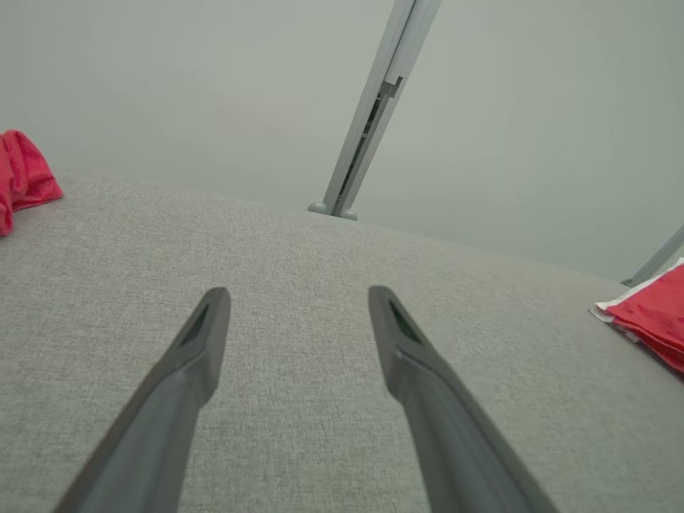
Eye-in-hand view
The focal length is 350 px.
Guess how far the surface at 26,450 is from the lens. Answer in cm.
10.5 cm.
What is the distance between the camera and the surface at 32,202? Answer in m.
0.212 m.
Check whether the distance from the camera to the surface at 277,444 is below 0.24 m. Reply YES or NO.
YES.
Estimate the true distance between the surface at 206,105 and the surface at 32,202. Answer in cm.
42.4 cm.
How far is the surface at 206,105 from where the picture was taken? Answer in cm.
57.5 cm.
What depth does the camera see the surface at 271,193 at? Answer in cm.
69.2 cm.
